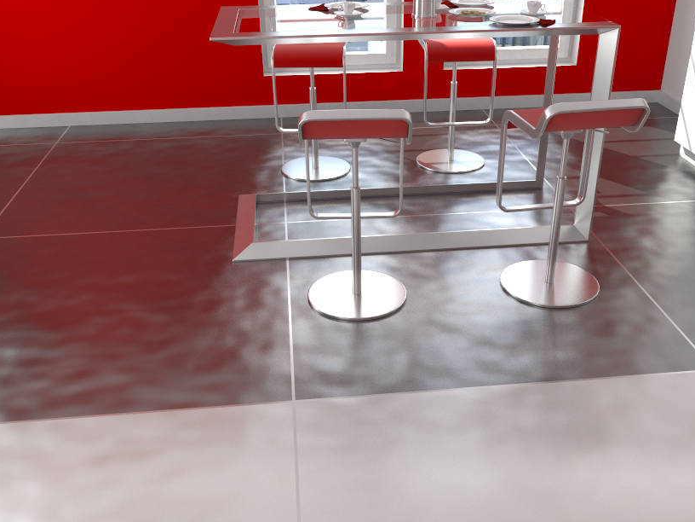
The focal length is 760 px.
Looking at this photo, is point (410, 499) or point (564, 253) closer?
point (410, 499)

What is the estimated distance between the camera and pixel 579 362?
2.72 metres

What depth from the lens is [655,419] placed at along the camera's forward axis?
243cm

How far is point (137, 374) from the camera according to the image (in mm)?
2711

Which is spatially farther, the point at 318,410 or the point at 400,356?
the point at 400,356

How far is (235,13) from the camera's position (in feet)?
11.7

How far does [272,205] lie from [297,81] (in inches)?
66.7

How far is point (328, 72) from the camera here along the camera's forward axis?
5.51m

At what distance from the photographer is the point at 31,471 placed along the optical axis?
2279mm

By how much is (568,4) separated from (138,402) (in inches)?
106

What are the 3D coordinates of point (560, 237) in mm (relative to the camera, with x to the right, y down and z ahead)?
(1026, -113, 3611)

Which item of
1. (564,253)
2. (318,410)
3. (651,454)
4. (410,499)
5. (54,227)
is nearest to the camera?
(410,499)

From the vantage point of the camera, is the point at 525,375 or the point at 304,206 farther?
the point at 304,206

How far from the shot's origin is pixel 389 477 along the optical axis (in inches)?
87.3

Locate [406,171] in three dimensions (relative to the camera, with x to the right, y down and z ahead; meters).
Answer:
(0.35, -0.53, 4.51)

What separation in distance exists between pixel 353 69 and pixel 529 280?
112 inches

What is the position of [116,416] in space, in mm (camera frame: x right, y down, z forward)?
(-763, 514, 2502)

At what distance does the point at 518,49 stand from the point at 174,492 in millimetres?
4456

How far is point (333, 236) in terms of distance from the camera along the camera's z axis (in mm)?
3716

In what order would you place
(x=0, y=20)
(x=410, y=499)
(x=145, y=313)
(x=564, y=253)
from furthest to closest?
(x=0, y=20) > (x=564, y=253) > (x=145, y=313) > (x=410, y=499)

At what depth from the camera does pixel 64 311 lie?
10.2 ft

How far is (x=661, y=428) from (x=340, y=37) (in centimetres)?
191

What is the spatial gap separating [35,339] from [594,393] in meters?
2.09
